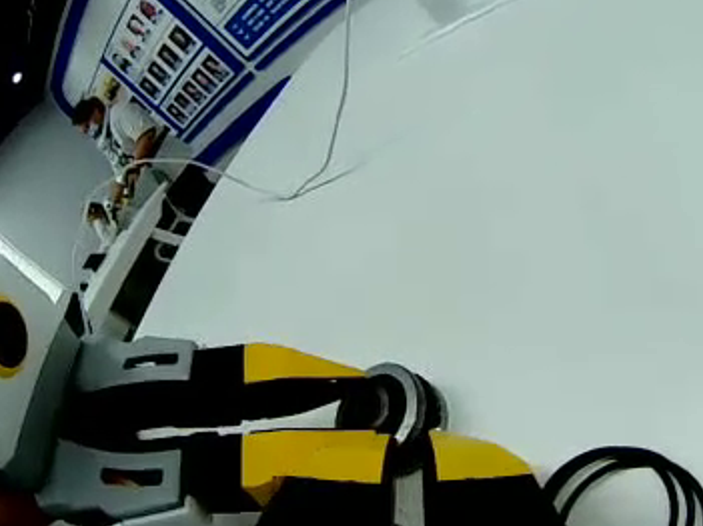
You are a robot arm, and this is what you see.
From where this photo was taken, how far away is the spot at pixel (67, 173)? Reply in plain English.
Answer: About 363.9 centimeters.
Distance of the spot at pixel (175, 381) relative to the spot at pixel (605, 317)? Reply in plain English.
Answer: It's about 15.8 centimeters.
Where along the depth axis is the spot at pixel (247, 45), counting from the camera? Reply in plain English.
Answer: I'd estimate 248.1 centimeters.
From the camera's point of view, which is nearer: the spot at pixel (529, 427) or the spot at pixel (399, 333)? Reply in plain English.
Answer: The spot at pixel (529, 427) is in front.
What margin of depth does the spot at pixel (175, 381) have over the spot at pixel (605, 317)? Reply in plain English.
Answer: by 2.7 centimeters
